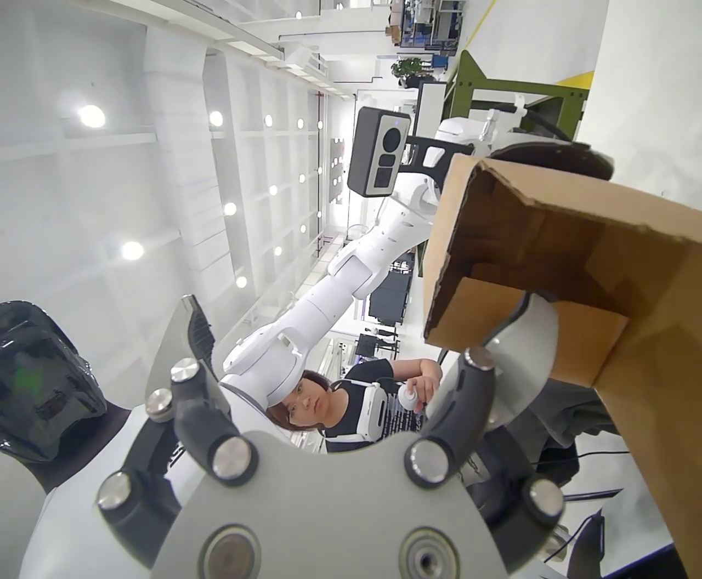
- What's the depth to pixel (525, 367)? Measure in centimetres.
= 7.6
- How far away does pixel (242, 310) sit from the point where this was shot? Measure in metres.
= 5.104
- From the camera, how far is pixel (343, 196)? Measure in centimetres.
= 658.1
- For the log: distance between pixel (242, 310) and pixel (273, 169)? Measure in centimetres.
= 287.7
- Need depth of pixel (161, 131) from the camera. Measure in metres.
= 3.453
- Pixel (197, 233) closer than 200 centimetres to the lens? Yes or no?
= No
